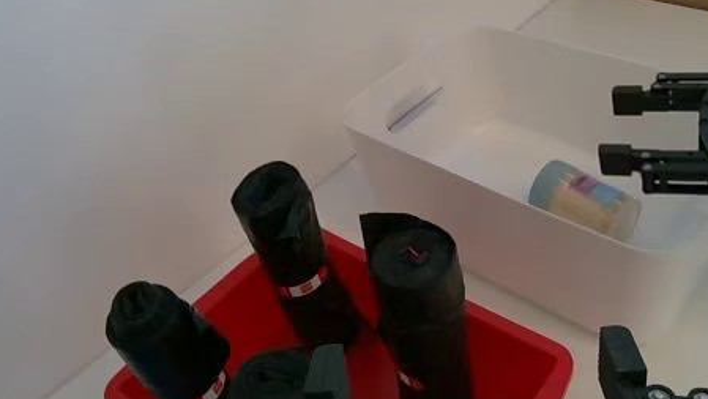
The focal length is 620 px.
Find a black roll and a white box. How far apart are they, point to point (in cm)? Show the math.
Black roll: at (415, 267), depth: about 31.3 cm
White box: at (453, 136), depth: about 64.5 cm
Offset in the image plane: about 7.8 cm
Depth offset = 64.5 - 31.3 = 33.2 cm
Distance = sqrt(offset in the image plane^2 + depth offset^2) = sqrt(7.8^2 + 33.2^2) = 34.1 cm
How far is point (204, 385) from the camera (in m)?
0.34
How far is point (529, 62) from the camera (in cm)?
59.3
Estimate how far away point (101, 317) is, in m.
0.48
